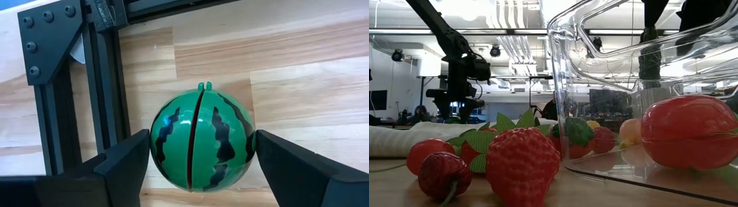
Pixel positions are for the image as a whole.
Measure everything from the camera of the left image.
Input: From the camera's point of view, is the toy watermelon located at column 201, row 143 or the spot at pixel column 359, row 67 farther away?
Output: The spot at pixel column 359, row 67 is the farther one.
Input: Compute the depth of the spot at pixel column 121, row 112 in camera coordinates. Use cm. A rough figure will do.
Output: Roughly 15 cm.
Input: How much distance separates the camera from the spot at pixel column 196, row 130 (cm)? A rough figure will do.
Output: Maybe 9 cm.
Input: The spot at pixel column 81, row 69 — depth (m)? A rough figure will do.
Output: It's about 0.17 m away.
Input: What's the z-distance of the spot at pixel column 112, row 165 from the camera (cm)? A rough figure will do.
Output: It's about 6 cm away.
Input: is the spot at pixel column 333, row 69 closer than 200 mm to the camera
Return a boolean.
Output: true
